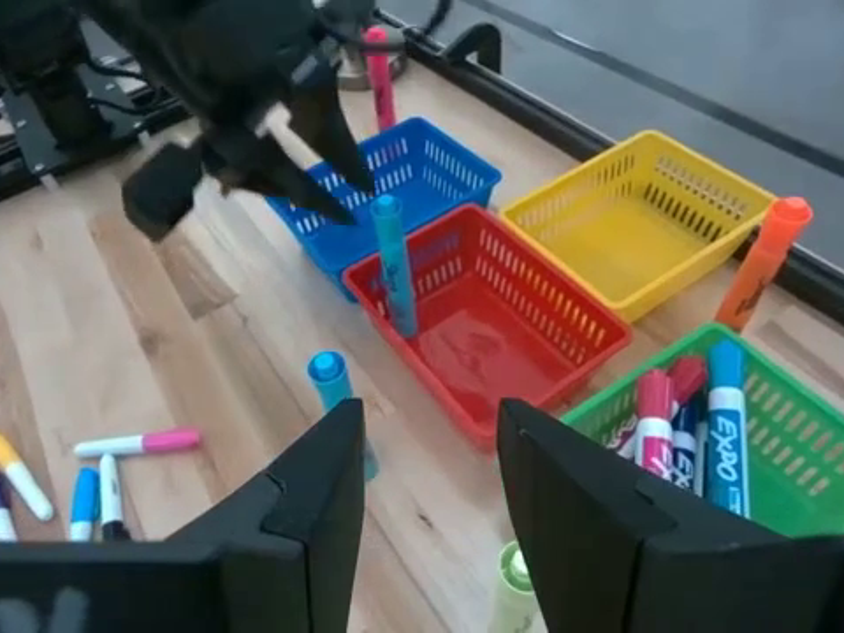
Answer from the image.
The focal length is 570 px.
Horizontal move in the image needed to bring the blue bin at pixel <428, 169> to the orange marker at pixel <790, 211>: right.
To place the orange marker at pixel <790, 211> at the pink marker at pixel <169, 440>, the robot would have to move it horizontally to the left in the image.
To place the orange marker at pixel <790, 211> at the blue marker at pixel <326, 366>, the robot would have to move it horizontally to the left in the image.
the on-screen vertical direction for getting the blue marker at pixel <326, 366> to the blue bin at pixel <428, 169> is up
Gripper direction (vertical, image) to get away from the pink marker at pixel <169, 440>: up.
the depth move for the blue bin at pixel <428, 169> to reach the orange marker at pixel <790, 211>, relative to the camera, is closer
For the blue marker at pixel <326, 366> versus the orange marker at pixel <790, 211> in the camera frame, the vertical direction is down.
